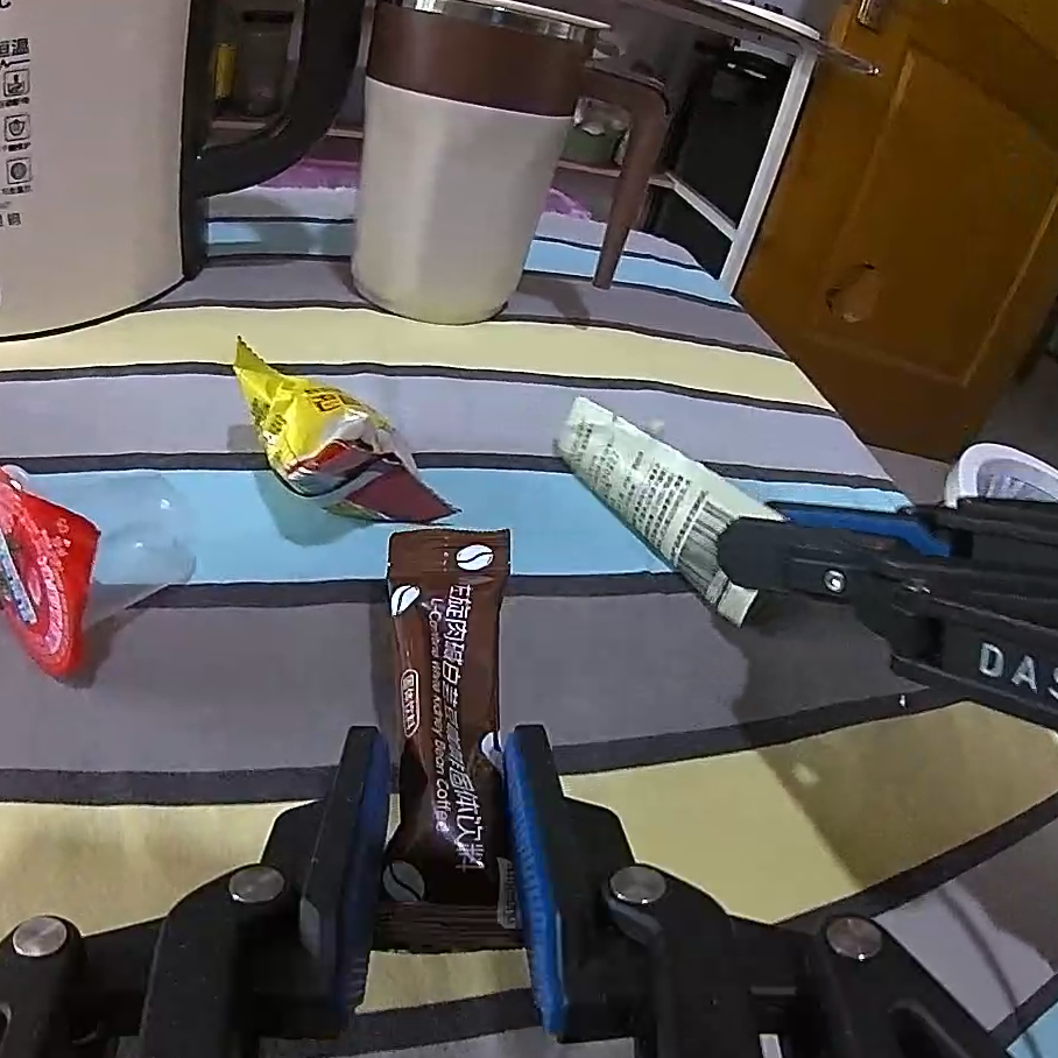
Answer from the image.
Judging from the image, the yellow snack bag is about 62 millimeters long.
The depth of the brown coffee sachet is 131 millimeters.
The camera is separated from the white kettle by 188 millimeters.
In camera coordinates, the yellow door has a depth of 794 millimeters.
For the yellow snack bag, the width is 28 millimeters.
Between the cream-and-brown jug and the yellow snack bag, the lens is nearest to the yellow snack bag.
